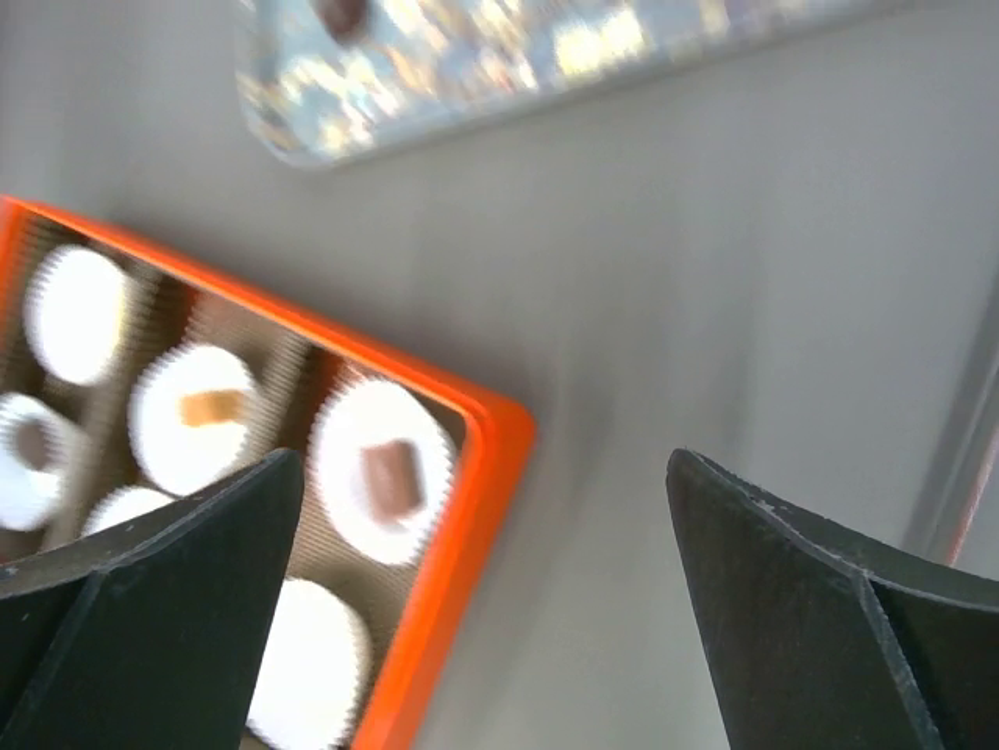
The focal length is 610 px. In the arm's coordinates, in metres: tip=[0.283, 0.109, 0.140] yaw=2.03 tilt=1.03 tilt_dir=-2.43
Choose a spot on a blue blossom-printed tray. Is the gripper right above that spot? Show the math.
Blue blossom-printed tray: at (431, 66)
Going straight down, the gripper lands at: (596, 456)
Gap right in the image ≈ -0.078 m
Gap up in the image ≈ 0.190 m
Image right, in the arm's axes = (cos(yaw), sin(yaw)) = (cos(2.03), sin(2.03)) = (-0.443, 0.896)
Image up, in the arm's axes = (-sin(yaw), cos(yaw)) = (-0.896, -0.443)
Move = gap right × image right + gap up × image up = -0.078 × (-0.443, 0.896) + 0.190 × (-0.896, -0.443) = (-0.136, -0.154) m
Goal = tip + move = (0.283, 0.109) + (-0.136, -0.154) = (0.147, -0.045) m
Distance to move = √((-0.136)² + (-0.154)²) = 0.205 m
Lined up (within 0.02 m)? 0.205 ≥ 0.02, so no
